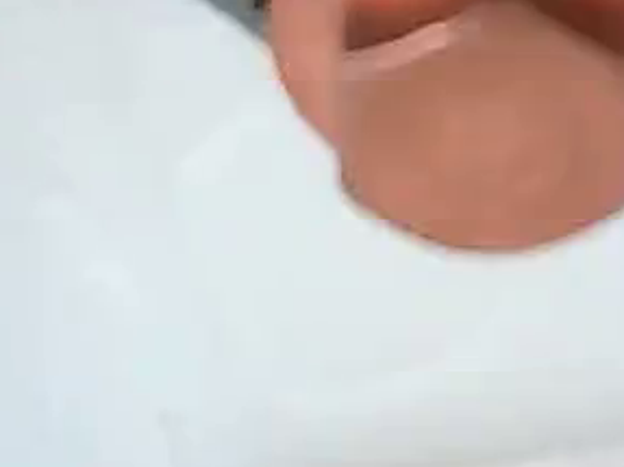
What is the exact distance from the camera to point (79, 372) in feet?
0.88

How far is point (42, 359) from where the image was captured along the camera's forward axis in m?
0.27

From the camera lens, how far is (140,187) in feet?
0.83

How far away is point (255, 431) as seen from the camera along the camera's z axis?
0.854 ft
